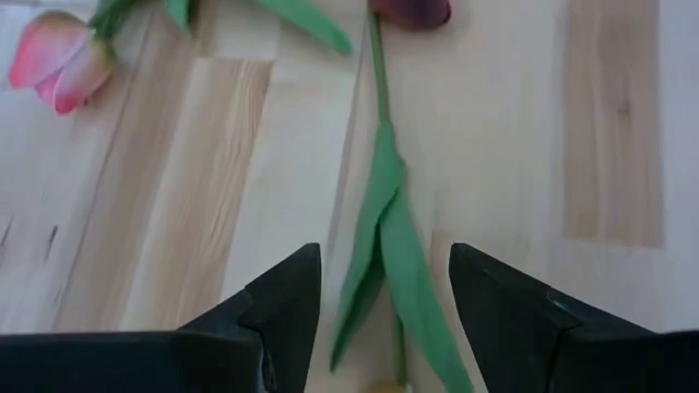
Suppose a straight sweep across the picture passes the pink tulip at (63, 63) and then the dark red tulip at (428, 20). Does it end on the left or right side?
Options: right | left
right
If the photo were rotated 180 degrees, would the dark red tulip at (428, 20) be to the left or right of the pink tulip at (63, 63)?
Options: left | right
left
